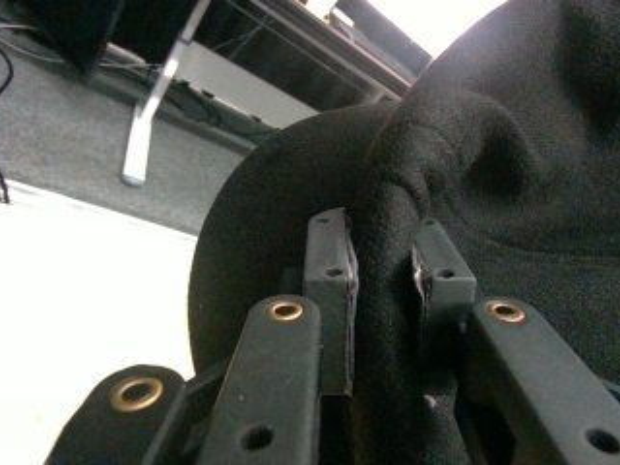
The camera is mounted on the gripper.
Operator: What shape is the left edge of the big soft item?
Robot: Smoothly curved, like an arc
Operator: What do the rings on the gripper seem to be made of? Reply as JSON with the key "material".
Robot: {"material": "metal"}
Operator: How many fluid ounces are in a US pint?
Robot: There are 16 US fluid ounces in a US pint.
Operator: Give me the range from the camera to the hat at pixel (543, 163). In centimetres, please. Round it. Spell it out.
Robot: thirteen centimetres
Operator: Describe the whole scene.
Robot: A dark two-fingered gripper is closing around a fold of a large, soft black item, which looks like a hat, above a bright white surface. Behind it is a grey floor with cables, a pale metal support leg and some dark furniture. A bright light area shows at the top right.
